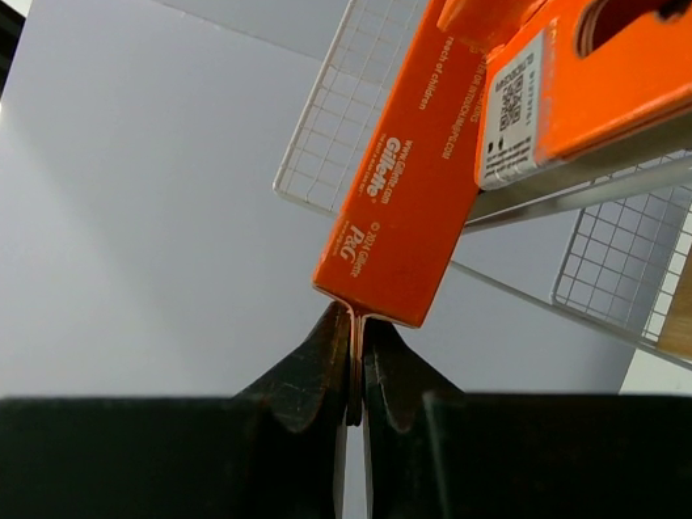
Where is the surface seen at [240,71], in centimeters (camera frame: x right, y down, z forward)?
(-14.6, -26.1, 70.7)

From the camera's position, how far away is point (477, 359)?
0.733 meters

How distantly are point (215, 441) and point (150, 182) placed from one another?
74.1cm

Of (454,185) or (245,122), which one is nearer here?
(454,185)

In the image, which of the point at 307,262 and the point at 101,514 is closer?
the point at 101,514

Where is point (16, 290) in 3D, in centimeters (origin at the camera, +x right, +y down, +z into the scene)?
(-46.1, 4.3, 72.7)

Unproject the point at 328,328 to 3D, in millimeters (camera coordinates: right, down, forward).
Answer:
(-4, 16, 118)

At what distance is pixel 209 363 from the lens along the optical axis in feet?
2.407

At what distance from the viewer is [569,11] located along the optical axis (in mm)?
77

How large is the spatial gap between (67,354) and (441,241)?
75.9 centimetres

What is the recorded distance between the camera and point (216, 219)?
72.1 centimetres

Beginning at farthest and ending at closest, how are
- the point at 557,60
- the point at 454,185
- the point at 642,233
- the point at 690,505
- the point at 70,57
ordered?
the point at 70,57, the point at 642,233, the point at 454,185, the point at 557,60, the point at 690,505

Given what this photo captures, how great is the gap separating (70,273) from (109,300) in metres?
0.067

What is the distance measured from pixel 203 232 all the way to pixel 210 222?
17 millimetres

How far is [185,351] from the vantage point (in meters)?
0.733

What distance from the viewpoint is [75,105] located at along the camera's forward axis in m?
0.710

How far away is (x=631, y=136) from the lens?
0.214 ft

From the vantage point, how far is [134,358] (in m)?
0.733

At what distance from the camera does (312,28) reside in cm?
64.1

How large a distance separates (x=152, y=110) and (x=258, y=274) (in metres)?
0.270

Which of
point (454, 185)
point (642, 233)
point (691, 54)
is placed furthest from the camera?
point (642, 233)

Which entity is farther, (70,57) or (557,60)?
(70,57)
